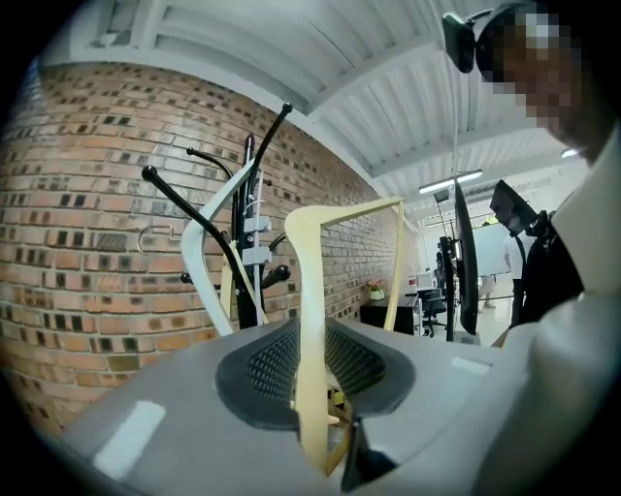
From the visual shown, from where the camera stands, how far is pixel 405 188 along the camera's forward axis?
292.2 cm

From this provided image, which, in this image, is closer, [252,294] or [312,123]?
[252,294]

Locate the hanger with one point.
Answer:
[309, 291]

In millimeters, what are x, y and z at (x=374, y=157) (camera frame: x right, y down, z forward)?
(1015, -1432, 1996)

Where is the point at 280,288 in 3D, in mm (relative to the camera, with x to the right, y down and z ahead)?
(-132, 186, 646)

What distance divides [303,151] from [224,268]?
1028 millimetres

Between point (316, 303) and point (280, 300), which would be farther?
point (280, 300)

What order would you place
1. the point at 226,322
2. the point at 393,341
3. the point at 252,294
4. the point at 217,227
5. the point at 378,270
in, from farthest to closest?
the point at 378,270
the point at 217,227
the point at 252,294
the point at 226,322
the point at 393,341

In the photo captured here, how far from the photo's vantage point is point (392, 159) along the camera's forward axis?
2004mm

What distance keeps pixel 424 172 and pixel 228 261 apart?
3479mm

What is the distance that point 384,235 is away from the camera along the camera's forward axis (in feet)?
6.53

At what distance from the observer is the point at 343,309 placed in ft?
3.15

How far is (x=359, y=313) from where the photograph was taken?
1.11 m

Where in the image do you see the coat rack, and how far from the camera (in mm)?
(248, 241), 270 mm

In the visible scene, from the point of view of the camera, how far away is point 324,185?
1.06m

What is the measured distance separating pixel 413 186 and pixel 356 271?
10.000 ft

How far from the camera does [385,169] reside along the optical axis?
6.916 ft

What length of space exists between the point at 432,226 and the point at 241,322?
14.042 feet

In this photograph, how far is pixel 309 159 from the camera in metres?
0.99
